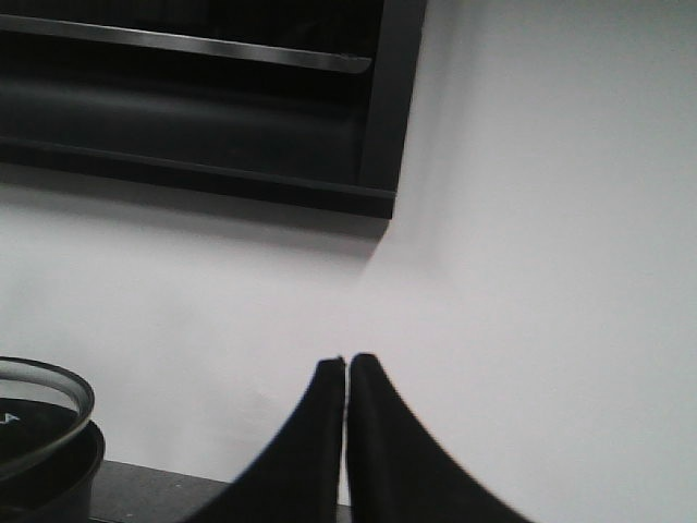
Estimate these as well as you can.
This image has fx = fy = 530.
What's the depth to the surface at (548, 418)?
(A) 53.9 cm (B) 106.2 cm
(A)

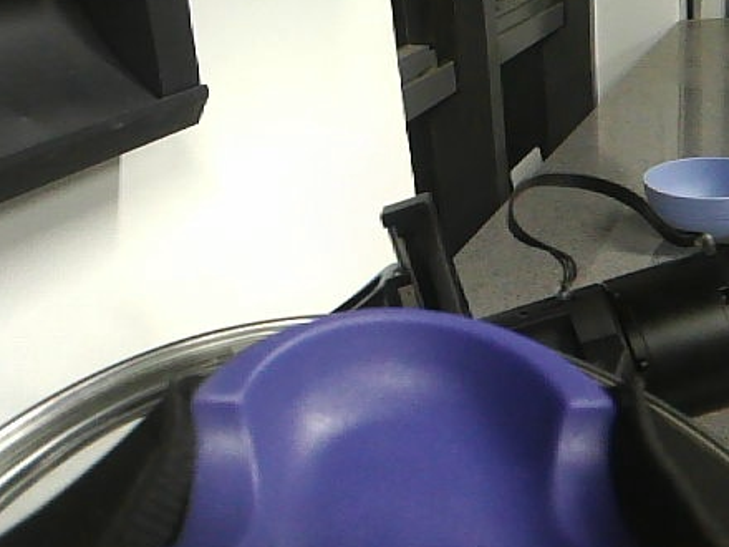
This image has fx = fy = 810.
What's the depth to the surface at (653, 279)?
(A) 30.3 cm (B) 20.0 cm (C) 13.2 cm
(A)

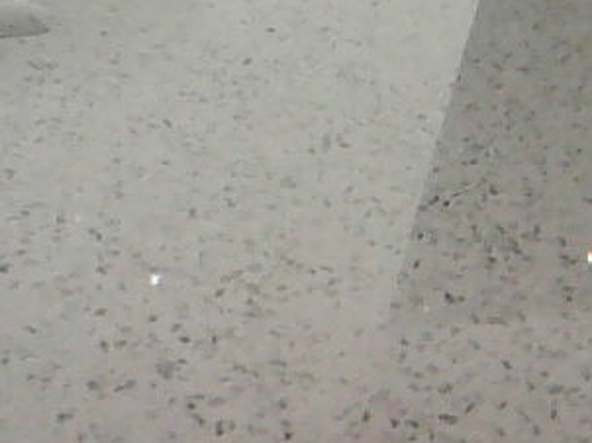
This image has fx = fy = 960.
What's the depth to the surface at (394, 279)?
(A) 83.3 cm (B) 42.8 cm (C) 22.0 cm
(C)

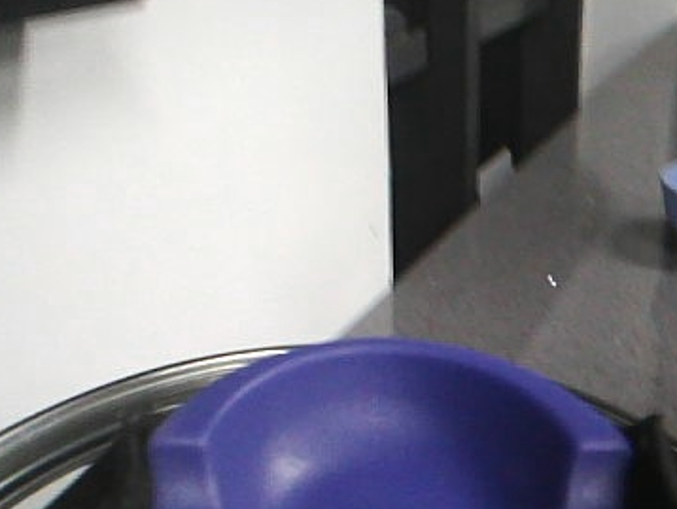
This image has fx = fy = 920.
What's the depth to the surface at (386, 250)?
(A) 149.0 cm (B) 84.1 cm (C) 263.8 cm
(B)

